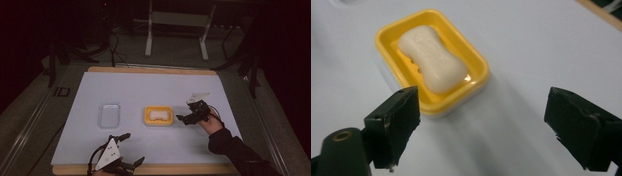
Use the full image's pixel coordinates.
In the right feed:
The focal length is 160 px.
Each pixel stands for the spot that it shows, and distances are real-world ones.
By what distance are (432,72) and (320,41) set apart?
18.4cm

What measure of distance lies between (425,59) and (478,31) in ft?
0.385

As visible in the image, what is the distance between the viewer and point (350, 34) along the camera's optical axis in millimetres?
232

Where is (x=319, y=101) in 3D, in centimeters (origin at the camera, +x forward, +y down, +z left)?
(18.8, 1.6, 17.4)

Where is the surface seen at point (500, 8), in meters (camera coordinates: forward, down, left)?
(0.279, -0.140, -0.060)

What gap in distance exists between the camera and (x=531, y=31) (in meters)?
0.260

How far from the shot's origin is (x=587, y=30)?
27.1cm

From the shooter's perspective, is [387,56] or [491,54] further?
[491,54]

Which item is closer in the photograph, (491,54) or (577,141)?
(577,141)

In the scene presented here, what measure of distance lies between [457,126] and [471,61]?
0.263 feet

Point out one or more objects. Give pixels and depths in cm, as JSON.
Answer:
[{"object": "yellow soap dish", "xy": [477, 66], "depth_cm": 19.0}]

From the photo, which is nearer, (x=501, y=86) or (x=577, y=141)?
(x=577, y=141)

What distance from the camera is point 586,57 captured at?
0.804 feet

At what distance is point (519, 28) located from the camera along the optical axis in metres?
0.262

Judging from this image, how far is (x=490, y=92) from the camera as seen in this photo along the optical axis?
0.209m

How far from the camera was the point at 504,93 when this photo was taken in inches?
8.23

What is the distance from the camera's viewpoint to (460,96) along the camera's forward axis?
166mm

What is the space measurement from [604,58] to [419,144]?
298 mm
